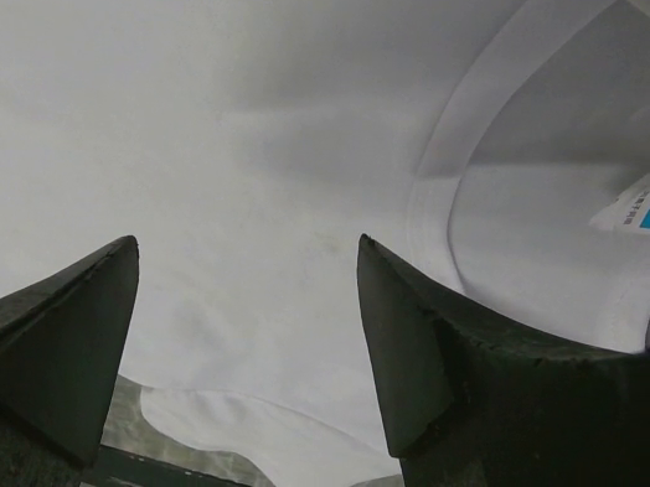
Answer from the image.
The forward distance from the fingertips along the approach axis to the white t-shirt at x=246, y=83 is 5.1 cm.
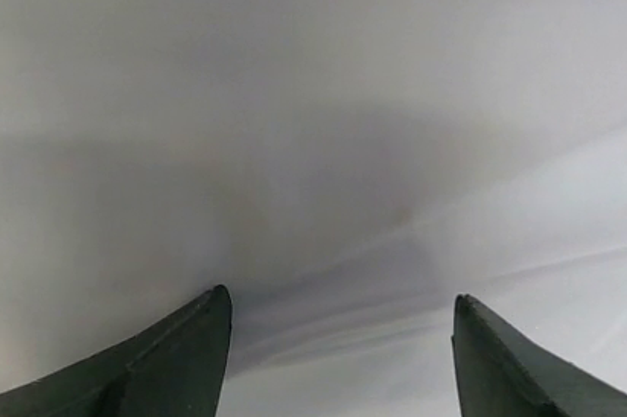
The forward distance from the fingertips along the approach axis to the white cloth at x=583, y=128 is 5.5 cm.
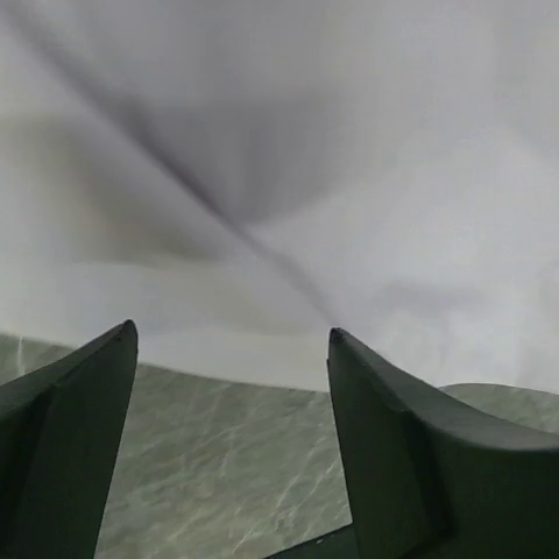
The forward distance from the fingertips along the approach axis to the white cloth at x=245, y=177 is 7.8 cm.
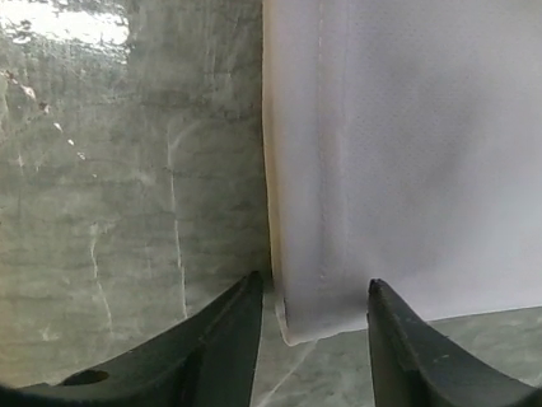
The forward distance from the fingertips along the approach axis to the white cloth at x=504, y=99 is 2.6 cm.
